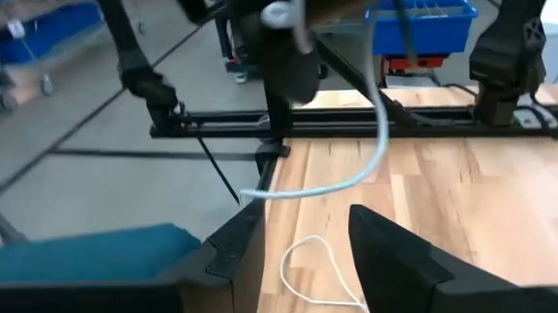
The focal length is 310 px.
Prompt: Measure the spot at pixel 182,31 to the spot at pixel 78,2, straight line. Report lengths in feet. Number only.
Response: 3.6

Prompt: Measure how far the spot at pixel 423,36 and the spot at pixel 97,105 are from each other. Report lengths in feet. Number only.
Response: 8.1

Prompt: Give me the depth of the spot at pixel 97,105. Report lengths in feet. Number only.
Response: 8.5

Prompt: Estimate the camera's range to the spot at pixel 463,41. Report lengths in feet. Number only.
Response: 5.5

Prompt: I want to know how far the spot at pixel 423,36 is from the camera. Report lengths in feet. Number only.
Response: 5.6

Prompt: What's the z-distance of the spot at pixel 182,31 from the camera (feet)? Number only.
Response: 12.5

